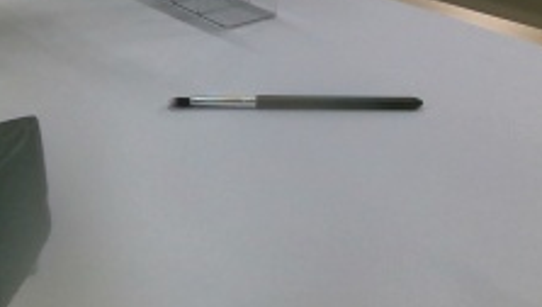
The distance from the camera to the surface at (482, 281) comes out to 21.1 cm.
Along the camera's viewing axis, the black brush seen at (295, 101) is 32.0 cm out.
In this image, the depth of the surface at (132, 166) is roughly 26.7 cm.
The distance between the lens and the surface at (195, 135) is 29.3 cm.
The estimated depth of the surface at (431, 64) from the camera is 38.2 cm.
In the comparison between the surface at (241, 198) and the surface at (183, 303), the closer to the camera is the surface at (183, 303).
In this image, the depth of the surface at (375, 213) is roughly 24.3 cm.
